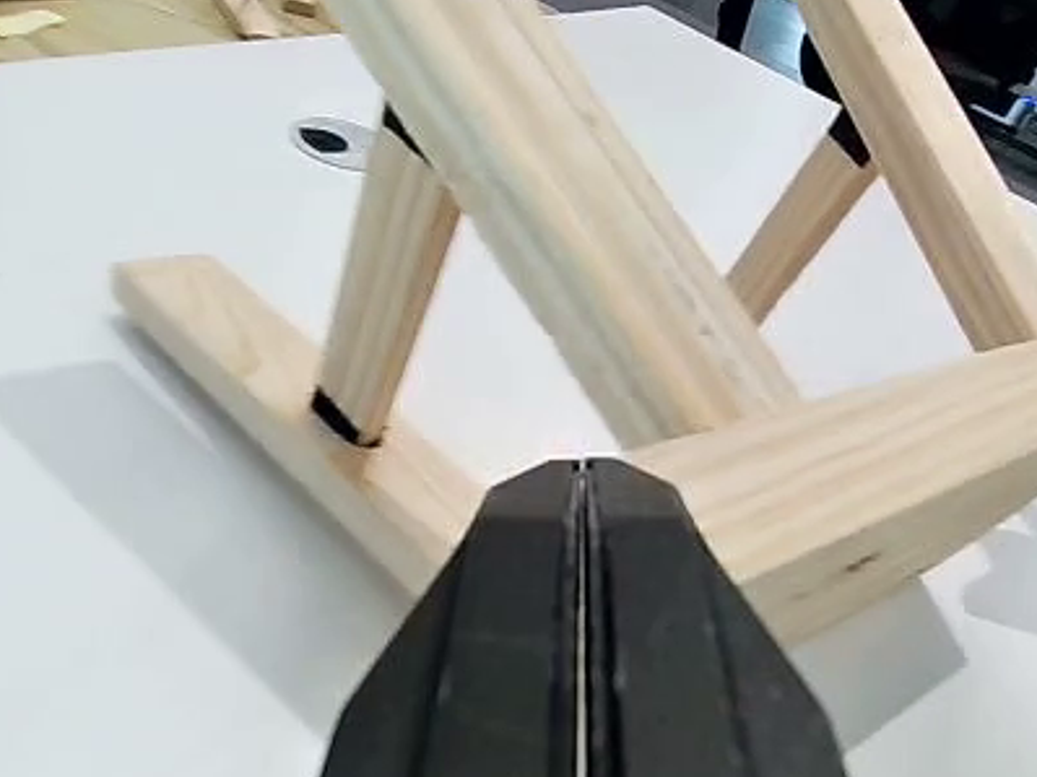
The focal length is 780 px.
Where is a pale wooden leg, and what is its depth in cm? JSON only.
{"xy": [409, 211], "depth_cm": 18.5}
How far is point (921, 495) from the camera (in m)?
0.141
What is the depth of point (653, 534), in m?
0.076
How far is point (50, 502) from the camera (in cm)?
23.7
